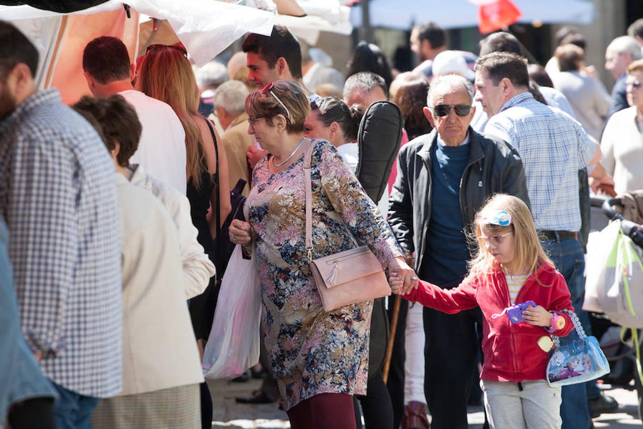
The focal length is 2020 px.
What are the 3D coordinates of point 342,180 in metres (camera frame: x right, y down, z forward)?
(0.09, -0.15, 8.93)

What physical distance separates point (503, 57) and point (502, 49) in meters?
2.95

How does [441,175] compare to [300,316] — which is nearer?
[300,316]

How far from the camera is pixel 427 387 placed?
35.7ft

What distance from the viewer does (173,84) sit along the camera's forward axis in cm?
1053

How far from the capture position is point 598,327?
15289 mm

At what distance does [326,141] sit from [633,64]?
6.54 meters

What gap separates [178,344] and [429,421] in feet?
24.9

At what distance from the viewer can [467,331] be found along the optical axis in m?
10.7

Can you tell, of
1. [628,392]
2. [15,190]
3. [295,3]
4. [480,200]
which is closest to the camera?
[15,190]

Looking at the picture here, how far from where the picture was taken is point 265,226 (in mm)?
9148

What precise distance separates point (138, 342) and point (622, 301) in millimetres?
6085

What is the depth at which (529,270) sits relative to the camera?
9461 mm

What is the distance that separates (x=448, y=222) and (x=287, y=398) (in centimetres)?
192

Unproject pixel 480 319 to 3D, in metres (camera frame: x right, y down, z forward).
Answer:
(0.83, 0.55, 10.54)

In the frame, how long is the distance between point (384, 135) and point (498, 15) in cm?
1511

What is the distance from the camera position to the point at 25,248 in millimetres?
5605

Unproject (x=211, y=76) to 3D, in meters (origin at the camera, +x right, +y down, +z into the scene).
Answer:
(-1.07, -1.34, 19.64)

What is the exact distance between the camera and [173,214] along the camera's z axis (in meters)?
7.81

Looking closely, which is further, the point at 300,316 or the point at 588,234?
the point at 588,234

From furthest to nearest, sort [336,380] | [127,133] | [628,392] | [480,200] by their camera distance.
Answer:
[628,392] → [480,200] → [336,380] → [127,133]

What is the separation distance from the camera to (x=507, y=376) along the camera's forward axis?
9242 mm

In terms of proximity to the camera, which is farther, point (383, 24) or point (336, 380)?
point (383, 24)
